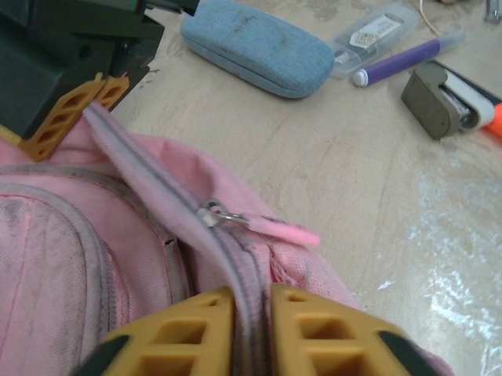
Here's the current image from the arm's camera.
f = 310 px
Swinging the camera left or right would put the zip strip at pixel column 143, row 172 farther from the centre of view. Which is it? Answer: right
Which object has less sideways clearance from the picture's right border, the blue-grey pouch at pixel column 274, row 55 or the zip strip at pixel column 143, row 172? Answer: the blue-grey pouch
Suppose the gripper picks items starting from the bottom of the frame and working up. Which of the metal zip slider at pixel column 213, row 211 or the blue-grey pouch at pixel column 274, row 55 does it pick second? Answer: the blue-grey pouch
